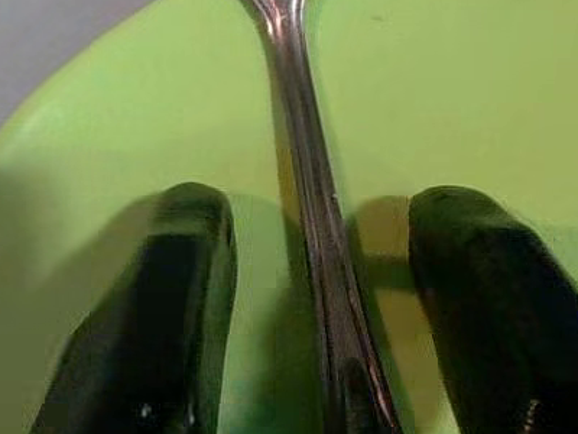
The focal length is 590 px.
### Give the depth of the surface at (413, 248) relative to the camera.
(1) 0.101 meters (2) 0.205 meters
(1)

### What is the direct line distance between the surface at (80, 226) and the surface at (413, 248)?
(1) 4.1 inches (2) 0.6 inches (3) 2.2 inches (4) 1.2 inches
(3)

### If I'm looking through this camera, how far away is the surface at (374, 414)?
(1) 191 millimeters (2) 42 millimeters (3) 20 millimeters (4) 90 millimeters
(4)

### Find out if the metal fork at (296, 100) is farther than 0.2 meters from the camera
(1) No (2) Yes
(1)

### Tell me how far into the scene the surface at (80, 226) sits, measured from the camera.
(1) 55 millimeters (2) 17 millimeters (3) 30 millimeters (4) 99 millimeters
(4)

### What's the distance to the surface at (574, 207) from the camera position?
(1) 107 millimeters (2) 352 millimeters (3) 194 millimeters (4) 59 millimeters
(1)

